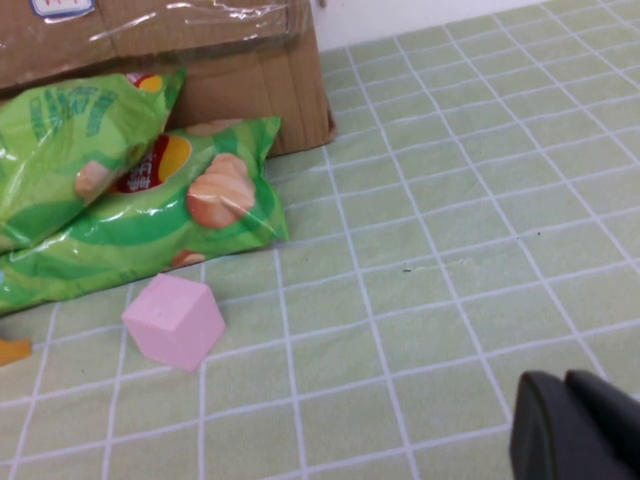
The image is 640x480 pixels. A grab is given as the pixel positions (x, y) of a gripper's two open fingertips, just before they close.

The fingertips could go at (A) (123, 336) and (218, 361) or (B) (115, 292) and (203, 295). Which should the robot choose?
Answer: A

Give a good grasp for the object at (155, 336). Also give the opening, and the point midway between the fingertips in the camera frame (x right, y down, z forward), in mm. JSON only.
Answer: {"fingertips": [[118, 366], [239, 301]], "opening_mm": 74, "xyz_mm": [-77, 44, 342]}

